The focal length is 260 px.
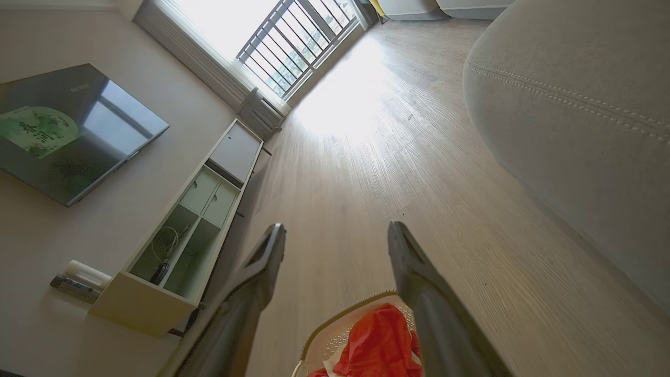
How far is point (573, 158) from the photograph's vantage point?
0.808 ft

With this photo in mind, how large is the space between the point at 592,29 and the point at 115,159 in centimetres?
237.1

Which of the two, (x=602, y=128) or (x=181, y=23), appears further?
(x=181, y=23)

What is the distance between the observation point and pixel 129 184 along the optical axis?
5.999 feet

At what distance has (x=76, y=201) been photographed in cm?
147.3

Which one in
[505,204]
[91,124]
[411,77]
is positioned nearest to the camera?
[505,204]

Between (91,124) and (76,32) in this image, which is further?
(76,32)

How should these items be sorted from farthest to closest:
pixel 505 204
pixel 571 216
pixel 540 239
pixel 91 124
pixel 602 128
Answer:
pixel 91 124
pixel 505 204
pixel 540 239
pixel 571 216
pixel 602 128

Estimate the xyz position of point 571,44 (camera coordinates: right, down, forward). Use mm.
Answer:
(235, -142, 245)

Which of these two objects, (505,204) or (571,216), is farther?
(505,204)

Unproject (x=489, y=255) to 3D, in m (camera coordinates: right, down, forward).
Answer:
(0.333, 0.144, 0.548)

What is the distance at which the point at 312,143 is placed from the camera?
2012mm

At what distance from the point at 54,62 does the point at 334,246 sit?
2843mm

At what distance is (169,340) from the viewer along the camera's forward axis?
1.397 m

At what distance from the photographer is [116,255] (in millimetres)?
1483

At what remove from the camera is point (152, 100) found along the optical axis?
102.57 inches

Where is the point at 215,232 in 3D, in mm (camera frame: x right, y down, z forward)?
(-744, 282, 1636)

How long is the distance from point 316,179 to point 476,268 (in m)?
1.072

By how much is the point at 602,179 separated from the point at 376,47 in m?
2.523

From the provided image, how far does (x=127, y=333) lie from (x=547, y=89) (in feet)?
5.997

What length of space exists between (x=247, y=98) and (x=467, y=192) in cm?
344.4

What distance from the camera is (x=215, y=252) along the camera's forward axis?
1.495 metres

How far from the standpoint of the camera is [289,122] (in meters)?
3.317
